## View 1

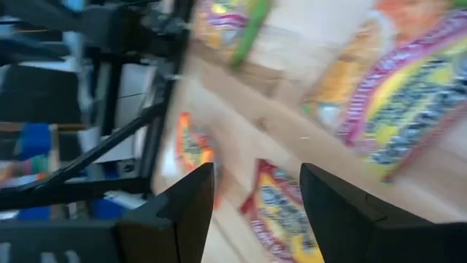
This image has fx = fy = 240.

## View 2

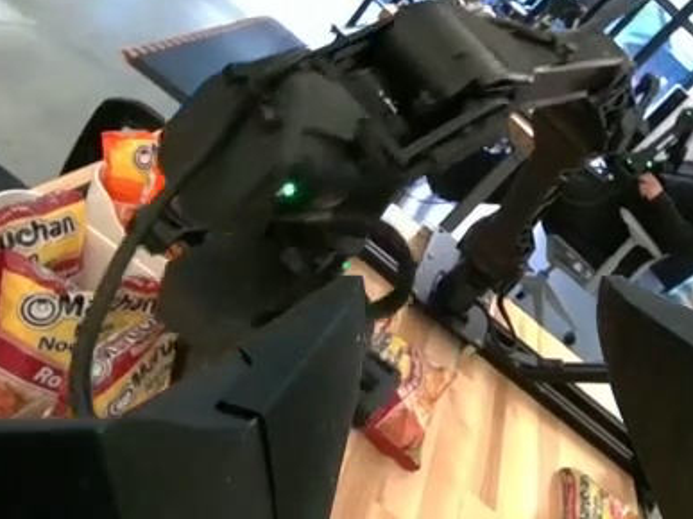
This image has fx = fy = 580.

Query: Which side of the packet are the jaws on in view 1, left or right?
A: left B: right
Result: A
